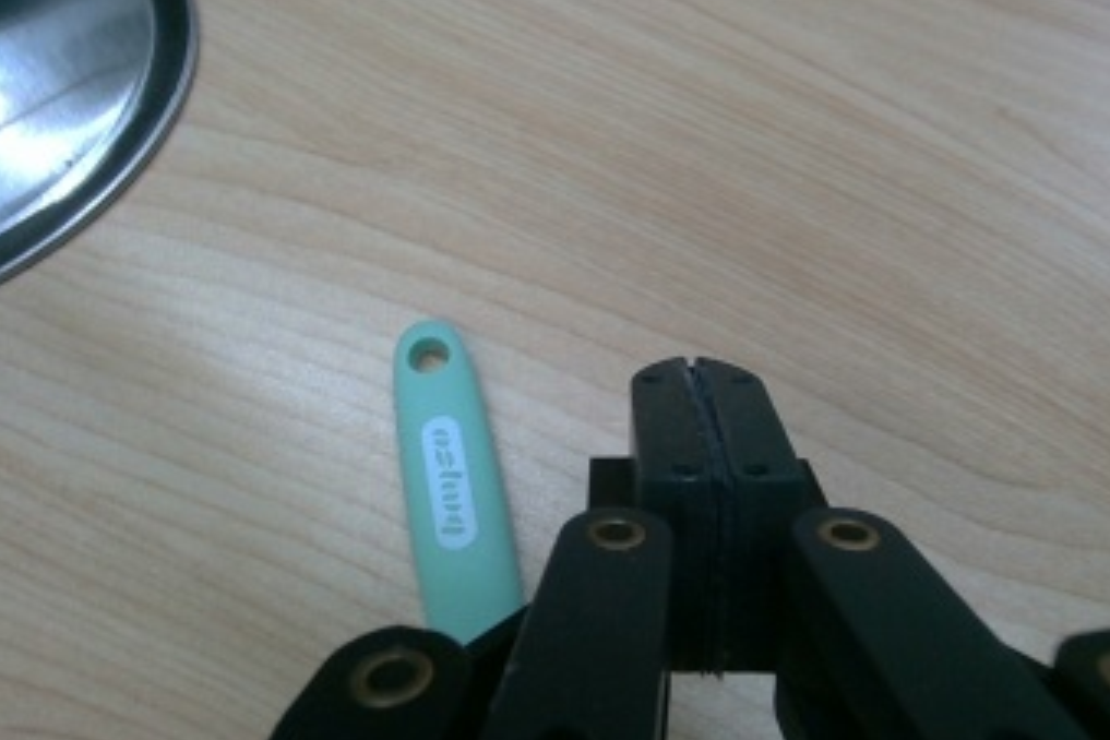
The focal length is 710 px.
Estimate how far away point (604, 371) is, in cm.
14.7
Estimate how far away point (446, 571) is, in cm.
12.4
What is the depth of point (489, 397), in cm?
14.4
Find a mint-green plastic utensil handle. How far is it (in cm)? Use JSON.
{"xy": [450, 479], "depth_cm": 12.8}
